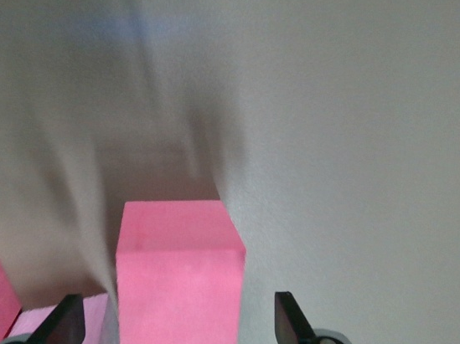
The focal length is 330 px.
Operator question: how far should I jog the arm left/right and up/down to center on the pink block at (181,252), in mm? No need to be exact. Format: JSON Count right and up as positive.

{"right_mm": 2, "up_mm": 28}

